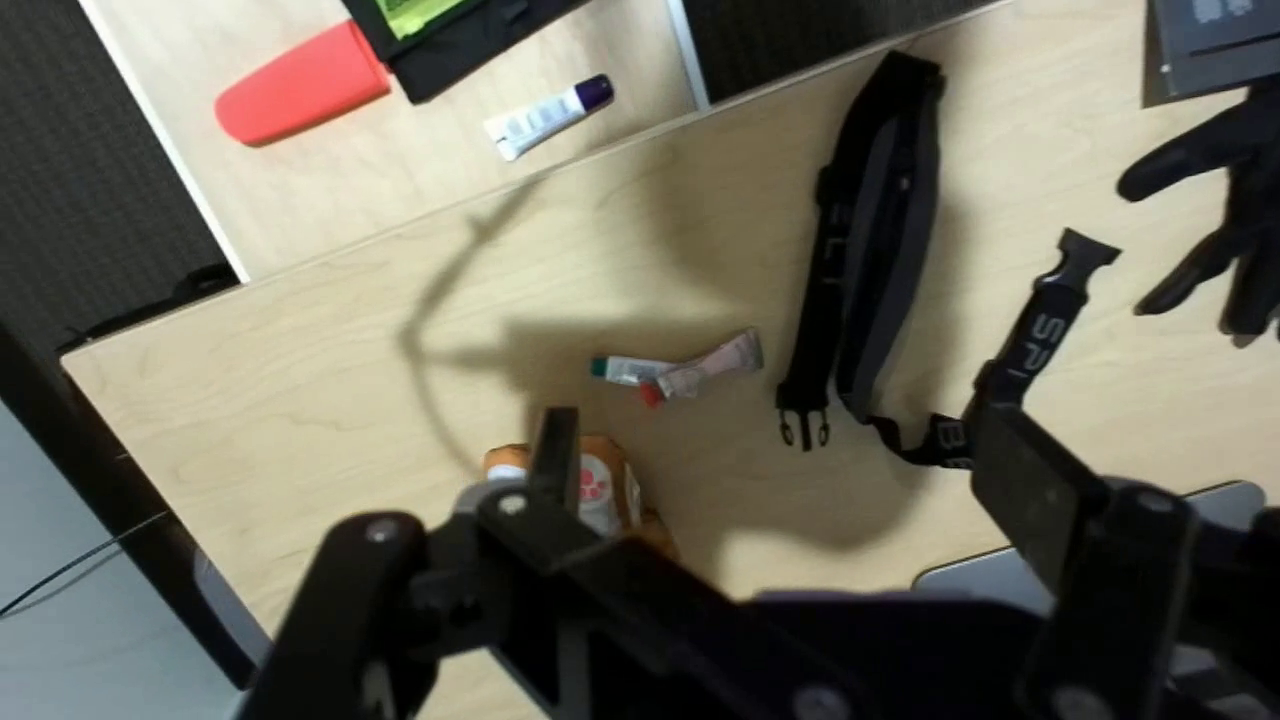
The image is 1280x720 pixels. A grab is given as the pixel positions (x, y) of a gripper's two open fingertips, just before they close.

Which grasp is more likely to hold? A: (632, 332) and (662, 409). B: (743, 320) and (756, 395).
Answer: A

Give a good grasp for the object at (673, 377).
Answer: [[668, 346], [675, 401]]

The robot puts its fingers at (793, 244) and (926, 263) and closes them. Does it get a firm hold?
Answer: Yes

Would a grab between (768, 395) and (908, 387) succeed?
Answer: No

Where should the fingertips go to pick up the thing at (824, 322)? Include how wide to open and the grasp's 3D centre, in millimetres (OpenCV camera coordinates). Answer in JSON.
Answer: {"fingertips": [[785, 263], [923, 283]], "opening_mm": 84, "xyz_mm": [124, -53, 433]}

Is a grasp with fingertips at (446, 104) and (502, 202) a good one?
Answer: No

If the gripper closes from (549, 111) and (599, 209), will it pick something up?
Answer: No

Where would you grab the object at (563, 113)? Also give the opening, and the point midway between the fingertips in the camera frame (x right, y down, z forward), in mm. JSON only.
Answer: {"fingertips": [[536, 81], [569, 149]], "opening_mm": 46, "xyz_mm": [-59, -158, 471]}

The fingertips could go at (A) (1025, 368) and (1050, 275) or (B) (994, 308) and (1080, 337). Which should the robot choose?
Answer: B

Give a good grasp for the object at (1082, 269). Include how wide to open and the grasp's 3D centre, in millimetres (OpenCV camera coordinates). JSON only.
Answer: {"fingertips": [[998, 302], [1080, 337]], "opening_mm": 61, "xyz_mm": [243, -26, 452]}

